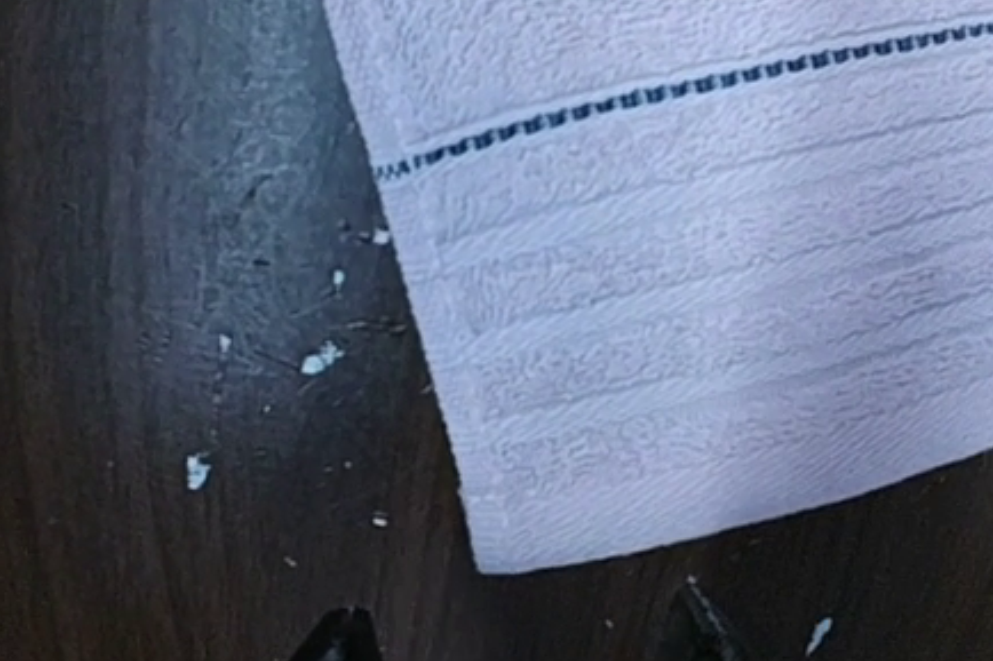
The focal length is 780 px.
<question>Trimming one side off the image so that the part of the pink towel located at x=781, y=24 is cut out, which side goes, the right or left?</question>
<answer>Right.</answer>
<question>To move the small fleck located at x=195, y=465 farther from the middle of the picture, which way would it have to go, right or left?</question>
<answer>Left.</answer>
